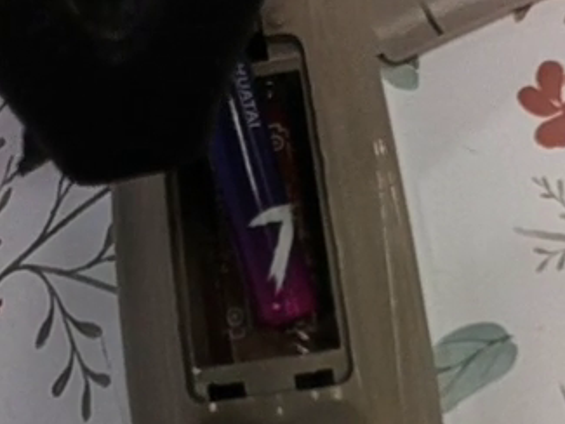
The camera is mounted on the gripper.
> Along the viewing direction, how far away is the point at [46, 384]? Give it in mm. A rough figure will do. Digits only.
113
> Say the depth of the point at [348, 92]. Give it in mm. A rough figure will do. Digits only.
91
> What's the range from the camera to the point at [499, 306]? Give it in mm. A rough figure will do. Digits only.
99
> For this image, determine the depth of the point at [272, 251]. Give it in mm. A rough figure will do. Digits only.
86
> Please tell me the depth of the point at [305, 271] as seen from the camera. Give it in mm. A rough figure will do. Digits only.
86
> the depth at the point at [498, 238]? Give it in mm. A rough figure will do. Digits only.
102
